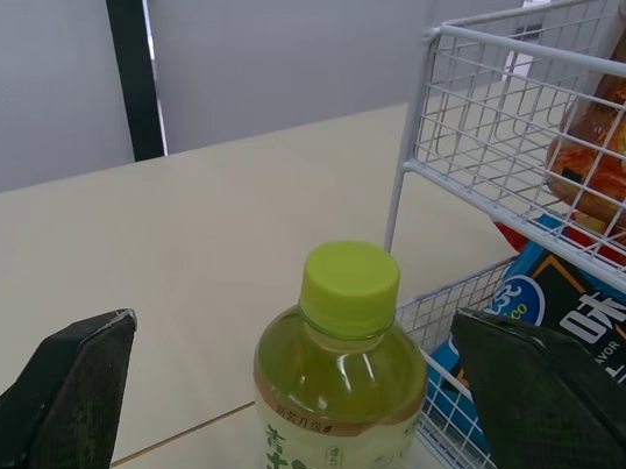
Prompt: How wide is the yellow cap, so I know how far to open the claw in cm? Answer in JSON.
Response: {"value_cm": 2.7}

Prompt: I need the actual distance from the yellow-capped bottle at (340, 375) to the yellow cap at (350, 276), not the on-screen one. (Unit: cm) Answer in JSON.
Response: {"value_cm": 3.3}

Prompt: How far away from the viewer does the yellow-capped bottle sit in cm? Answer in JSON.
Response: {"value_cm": 14.7}

